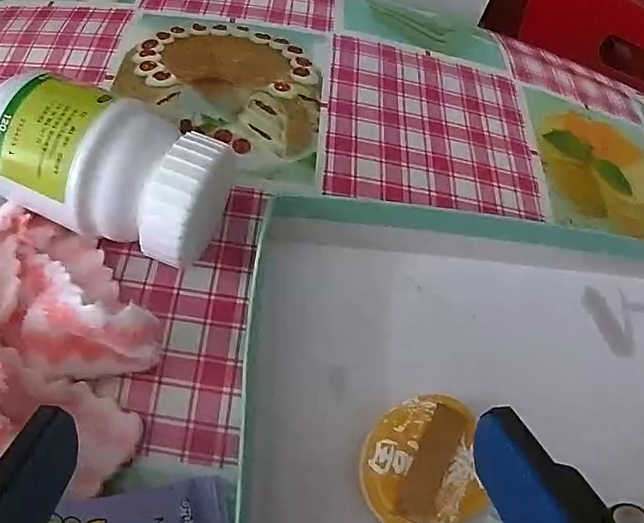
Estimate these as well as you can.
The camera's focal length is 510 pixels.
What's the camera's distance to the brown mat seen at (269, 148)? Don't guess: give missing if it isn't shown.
missing
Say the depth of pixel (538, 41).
About 40.8 centimetres
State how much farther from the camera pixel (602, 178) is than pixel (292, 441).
About 11.0 centimetres
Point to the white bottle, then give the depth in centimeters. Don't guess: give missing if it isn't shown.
(100, 172), 16.3 centimetres
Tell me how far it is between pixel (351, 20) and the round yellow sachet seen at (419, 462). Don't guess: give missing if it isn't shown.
About 26.4 centimetres
